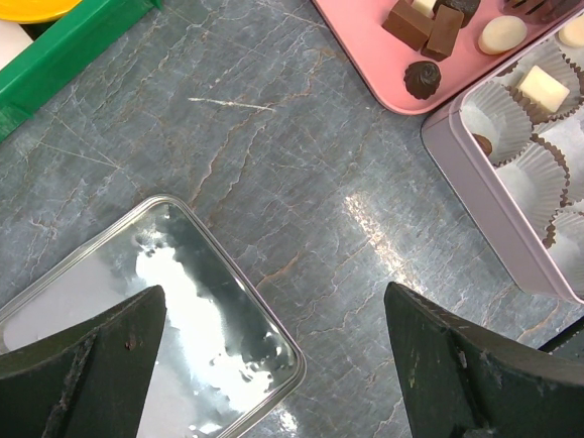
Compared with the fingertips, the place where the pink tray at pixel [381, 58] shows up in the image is higher.
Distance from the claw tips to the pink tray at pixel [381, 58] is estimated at 0.252 m.
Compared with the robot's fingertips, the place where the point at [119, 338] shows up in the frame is lower.
